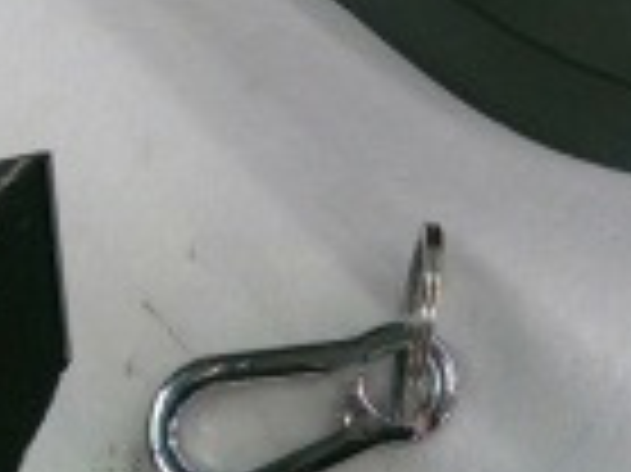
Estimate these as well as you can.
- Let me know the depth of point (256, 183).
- 6.7 inches
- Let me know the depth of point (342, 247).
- 6.6 inches
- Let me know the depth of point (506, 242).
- 6.5 inches
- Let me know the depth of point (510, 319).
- 6.4 inches
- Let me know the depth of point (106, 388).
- 6.3 inches
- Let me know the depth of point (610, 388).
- 6.2 inches
